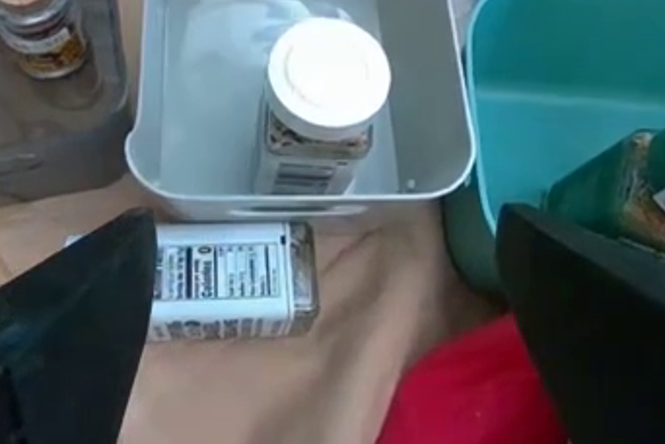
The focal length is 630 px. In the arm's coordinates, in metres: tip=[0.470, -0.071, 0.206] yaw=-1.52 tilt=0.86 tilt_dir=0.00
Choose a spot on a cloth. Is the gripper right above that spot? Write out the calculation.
Cloth: at (255, 413)
Going straight down, the gripper lands at: (256, 386)
Error right in the image ≈ -0.001 m
Error up in the image ≈ -0.012 m
Image right, in the arm's axes = (cos(yaw), sin(yaw)) = (cos(-1.52), sin(-1.52)) = (0.051, -0.999)
Image up, in the arm's axes = (-sin(yaw), cos(yaw)) = (0.999, 0.051)
Move = error right × image right + error up × image up = -0.001 × (0.051, -0.999) + (-0.012) × (0.999, 0.051) = (-0.012, 0.000) m
Goal = tip + move = (0.470, -0.071) + (-0.012, 0.000) = (0.458, -0.071) m
Length of the move = √((-0.012)² + 0.000²) = 0.012 m
Lined up (within 0.02 m)? 0.012 < 0.02, so yes
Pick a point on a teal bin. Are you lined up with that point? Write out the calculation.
Teal bin: at (597, 59)
Going straight down, the gripper lands at: (256, 386)
Error right in the image ≈ 0.179 m
Error up in the image ≈ 0.160 m
Image right, in the arm's axes = (cos(yaw), sin(yaw)) = (cos(-1.52), sin(-1.52)) = (0.051, -0.999)
Image up, in the arm's axes = (-sin(yaw), cos(yaw)) = (0.999, 0.051)
Move = error right × image right + error up × image up = 0.179 × (0.051, -0.999) + 0.160 × (0.999, 0.051) = (0.169, -0.171) m
Goal = tip + move = (0.470, -0.071) + (0.169, -0.171) = (0.639, -0.242) m
Length of the move = √(0.169² + (-0.171)²) = 0.240 m
Lined up (within 0.02 m)? 0.240 ≥ 0.02, so no
